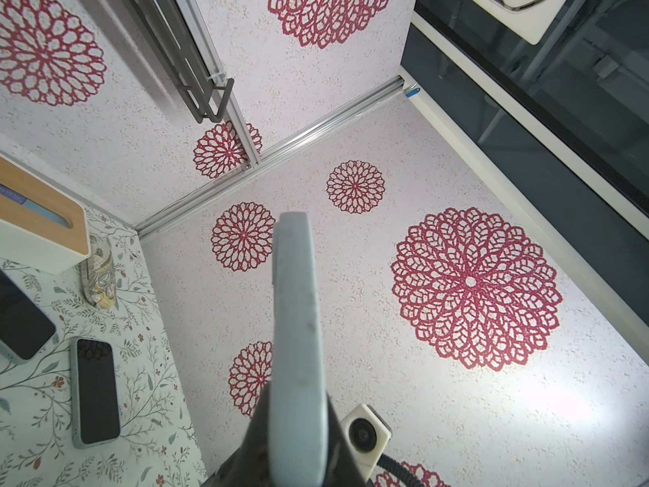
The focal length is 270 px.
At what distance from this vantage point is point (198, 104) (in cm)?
52.7

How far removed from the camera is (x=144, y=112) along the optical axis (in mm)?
551

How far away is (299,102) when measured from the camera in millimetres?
760

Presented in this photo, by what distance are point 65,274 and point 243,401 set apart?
1.538 feet

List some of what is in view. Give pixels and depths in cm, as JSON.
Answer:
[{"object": "case", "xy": [298, 337], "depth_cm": 6.1}]

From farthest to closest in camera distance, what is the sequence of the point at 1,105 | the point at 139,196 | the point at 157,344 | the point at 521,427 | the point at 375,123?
1. the point at 375,123
2. the point at 139,196
3. the point at 521,427
4. the point at 157,344
5. the point at 1,105

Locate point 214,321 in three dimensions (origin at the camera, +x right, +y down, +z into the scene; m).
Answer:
(-0.312, 0.205, 0.737)

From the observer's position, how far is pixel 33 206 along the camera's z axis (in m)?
0.37

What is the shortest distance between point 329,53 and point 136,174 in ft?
1.87

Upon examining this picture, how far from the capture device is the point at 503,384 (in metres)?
0.68

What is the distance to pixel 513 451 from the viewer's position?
63.8 centimetres

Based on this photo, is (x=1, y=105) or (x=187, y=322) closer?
(x=1, y=105)

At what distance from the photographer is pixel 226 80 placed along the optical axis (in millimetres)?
552

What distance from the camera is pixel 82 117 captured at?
492 mm

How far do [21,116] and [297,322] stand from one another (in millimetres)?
696

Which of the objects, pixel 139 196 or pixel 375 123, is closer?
pixel 139 196

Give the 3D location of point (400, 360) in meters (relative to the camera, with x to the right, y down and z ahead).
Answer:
(0.182, 0.273, 0.700)

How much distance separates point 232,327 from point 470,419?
610mm
